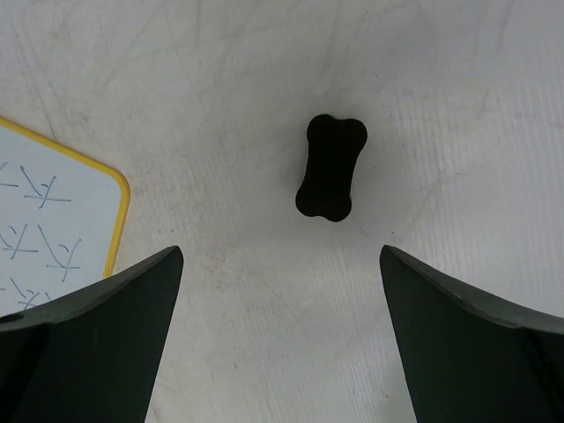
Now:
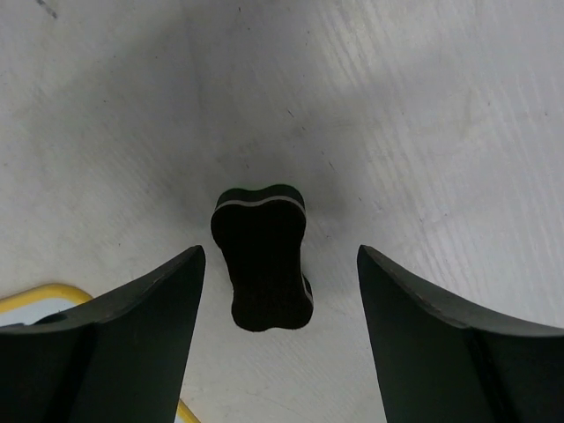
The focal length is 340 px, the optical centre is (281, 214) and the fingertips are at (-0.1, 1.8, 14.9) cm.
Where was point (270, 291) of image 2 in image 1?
[328, 184]
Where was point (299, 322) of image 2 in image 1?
[338, 216]
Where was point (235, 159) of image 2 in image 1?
[334, 95]
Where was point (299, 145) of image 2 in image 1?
[375, 97]
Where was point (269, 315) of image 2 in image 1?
[320, 204]
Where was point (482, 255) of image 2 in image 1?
[478, 214]
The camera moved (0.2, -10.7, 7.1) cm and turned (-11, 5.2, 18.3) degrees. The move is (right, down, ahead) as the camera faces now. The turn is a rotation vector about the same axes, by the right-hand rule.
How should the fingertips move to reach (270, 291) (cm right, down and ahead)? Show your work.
In image 1: (328, 184)
Lens distortion: small
Without the rotation = (328, 184) rotated by (11, -5.2, -18.3) degrees = (276, 109)
Shift in y = 109 - 291 = -182 px
Pixels from centre = 109 - 214 = -105 px
Depth = (focal length * move down - pixels from centre * move ahead) / shift = (340 * (-10.7) - (-105) * 7.1) / (-182) = (-3638 - (-745.5)) / (-182) = -2892.5 / (-182) = 15.9 cm
Right of the camera = (x - centre x) * depth / focal length = (270 - 281) * 15.9 / 340 = -0.5 cm
Down from the camera = (y - centre y) * depth / focal length = (291 - 214) * 15.9 / 340 = 3.6 cm
From the fingertips = (right, down, depth) - fingertips = (-0.5, 3.6, 15.9) - (-0.1, 1.8, 14.9) = (-0.4, 1.8, 1.0) cm
Would the fingertips close on that exact spot? no
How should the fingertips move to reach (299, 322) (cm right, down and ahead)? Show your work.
In image 1: (338, 216)
Lens distortion: small
Without the rotation = (338, 216) rotated by (11, -5.2, -18.3) degrees = (295, 138)
Shift in y = 138 - 322 = -184 px
Pixels from centre = 138 - 214 = -76 px
Depth = (focal length * move down - pixels from centre * move ahead) / shift = (340 * (-10.7) - (-76) * 7.1) / (-184) = (-3638 - (-539.6)) / (-184) = -3098.4 / (-184) = 16.8 cm
Right of the camera = (x - centre x) * depth / focal length = (299 - 281) * 16.8 / 340 = 0.9 cm
Down from the camera = (y - centre y) * depth / focal length = (322 - 214) * 16.8 / 340 = 5.3 cm
From the fingertips = (right, down, depth) - fingertips = (0.9, 5.3, 16.8) - (-0.1, 1.8, 14.9) = (1.0, 3.5, 1.9) cm
Would the fingertips close on that exact spot? no
